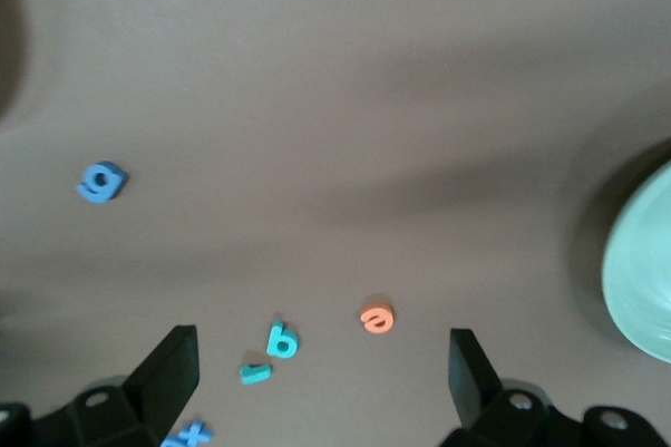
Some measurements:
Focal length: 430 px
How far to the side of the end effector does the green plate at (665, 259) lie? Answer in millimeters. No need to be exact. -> 249 millimetres to the right
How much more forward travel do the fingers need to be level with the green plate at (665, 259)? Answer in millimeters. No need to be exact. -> 159 millimetres
